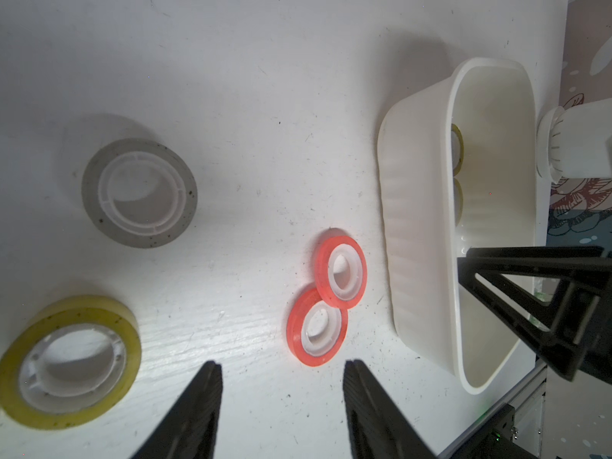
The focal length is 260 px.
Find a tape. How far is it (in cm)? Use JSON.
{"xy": [53, 393], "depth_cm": 10.8}
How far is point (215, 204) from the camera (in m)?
0.152
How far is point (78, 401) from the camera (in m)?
0.111
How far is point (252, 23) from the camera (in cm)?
15.7
